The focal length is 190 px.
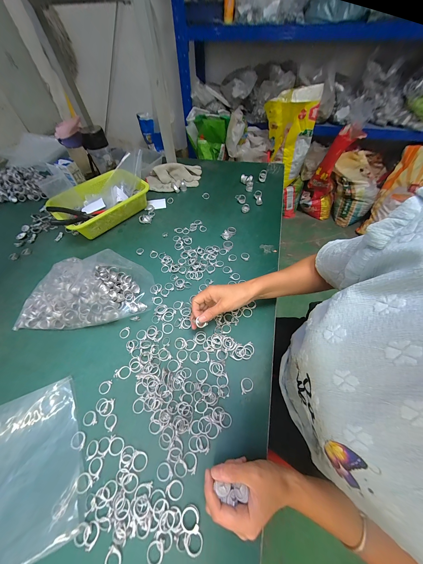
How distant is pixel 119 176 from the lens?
26.57 inches

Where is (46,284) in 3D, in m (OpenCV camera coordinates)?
(-0.395, 0.005, 0.463)

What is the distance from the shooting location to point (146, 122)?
206.9cm

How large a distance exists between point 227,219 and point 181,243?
178 millimetres

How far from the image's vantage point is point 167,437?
31.4 cm

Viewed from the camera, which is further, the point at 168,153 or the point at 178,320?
the point at 168,153

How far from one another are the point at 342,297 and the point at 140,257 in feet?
1.556

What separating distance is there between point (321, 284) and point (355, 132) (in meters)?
1.448

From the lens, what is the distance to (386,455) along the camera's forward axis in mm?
166

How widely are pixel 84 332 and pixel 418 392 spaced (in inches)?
20.25

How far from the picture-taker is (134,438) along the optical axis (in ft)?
1.040

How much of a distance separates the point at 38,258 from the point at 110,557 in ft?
2.069

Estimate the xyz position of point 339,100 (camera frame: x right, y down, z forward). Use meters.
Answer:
(0.845, -1.204, 1.283)

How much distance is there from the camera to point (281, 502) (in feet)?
0.798

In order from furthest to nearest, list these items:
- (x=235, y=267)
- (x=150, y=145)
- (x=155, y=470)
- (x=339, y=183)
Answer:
(x=150, y=145) → (x=339, y=183) → (x=235, y=267) → (x=155, y=470)

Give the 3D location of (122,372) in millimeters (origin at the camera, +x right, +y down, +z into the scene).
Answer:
(-171, 175, 374)

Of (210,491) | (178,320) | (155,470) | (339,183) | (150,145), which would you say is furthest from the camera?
(150,145)

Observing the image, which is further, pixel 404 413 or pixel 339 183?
pixel 339 183

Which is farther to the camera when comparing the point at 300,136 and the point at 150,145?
the point at 150,145

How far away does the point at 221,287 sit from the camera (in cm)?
35.4

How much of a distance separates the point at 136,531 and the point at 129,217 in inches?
27.02

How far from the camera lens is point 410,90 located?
44.75 inches

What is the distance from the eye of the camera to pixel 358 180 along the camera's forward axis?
4.684 feet
